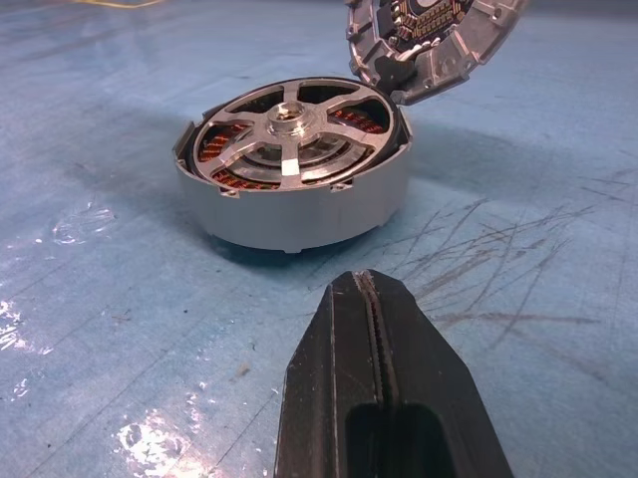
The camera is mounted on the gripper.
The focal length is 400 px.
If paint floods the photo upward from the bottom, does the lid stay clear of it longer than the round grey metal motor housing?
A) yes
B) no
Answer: A
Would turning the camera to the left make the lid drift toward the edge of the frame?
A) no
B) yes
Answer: B
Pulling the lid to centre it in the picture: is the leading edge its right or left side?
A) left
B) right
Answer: A
